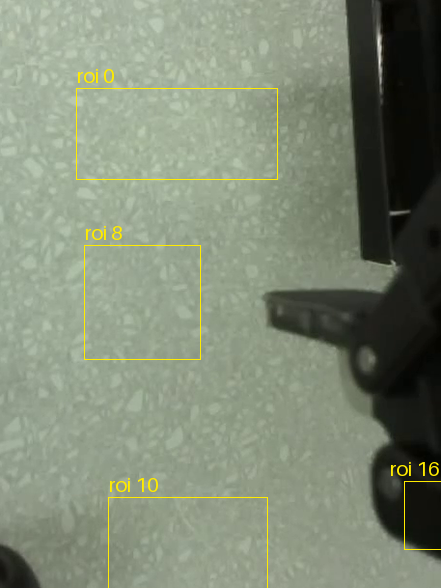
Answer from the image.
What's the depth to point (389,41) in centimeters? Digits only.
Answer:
26.0
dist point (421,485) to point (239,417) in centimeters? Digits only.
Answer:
16.5
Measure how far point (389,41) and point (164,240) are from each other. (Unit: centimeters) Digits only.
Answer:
11.4
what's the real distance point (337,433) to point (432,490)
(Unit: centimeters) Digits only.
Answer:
19.7
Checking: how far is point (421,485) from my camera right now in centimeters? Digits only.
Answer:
10.3
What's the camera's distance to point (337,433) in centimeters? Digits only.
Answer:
29.5
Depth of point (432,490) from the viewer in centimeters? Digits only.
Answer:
10.1
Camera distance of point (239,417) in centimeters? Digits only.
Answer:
26.6
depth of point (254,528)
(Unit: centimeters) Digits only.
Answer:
27.5
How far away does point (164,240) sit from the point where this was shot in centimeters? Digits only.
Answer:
23.9
